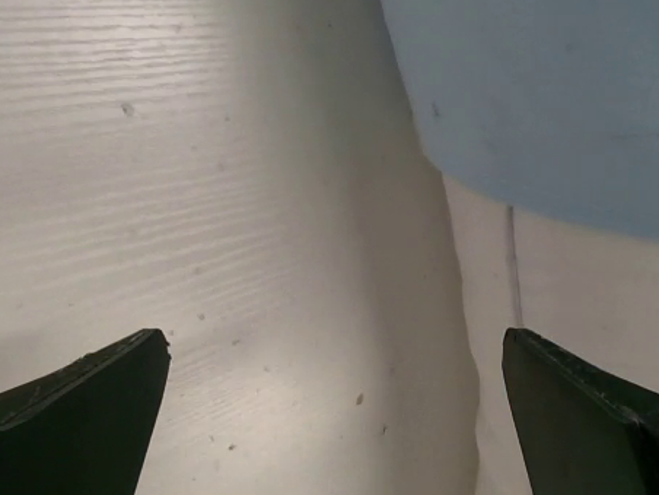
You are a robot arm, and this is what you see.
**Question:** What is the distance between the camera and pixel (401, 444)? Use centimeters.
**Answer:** Maybe 30.8 centimeters.

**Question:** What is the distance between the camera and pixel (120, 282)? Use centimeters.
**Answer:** Maybe 21.6 centimeters.

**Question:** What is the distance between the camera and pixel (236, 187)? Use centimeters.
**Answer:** Maybe 23.7 centimeters.

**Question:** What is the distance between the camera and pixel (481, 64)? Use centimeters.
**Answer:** Maybe 19.1 centimeters.

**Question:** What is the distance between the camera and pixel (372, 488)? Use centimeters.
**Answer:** Maybe 30.1 centimeters.

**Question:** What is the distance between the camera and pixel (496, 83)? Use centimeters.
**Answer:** Maybe 19.0 centimeters.

